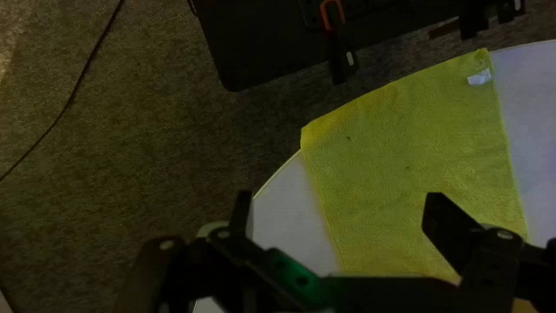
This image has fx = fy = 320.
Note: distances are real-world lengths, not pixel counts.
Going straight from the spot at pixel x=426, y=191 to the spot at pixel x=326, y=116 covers 20.9 cm.
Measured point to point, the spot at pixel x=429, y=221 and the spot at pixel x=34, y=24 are 157.4 cm apart.
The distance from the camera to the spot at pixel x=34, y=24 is 122.7 cm.
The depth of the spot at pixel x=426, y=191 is 53.0 cm.
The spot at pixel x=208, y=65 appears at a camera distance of 123.5 cm.
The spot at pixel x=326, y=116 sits 52.2 cm from the camera.
